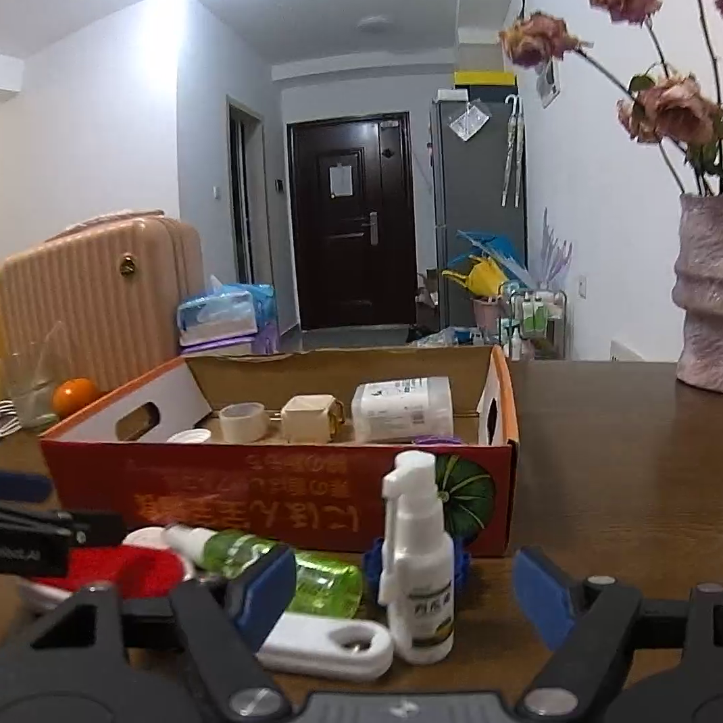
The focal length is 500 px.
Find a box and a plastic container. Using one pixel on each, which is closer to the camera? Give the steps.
Box: pixel (109, 456), depth ≈ 28.8 cm
Plastic container: pixel (405, 407), depth ≈ 41.0 cm
Depths: 28.8 < 41.0
Answer: box
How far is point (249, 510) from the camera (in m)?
0.29
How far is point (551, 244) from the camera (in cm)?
220.7
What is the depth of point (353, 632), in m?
0.21
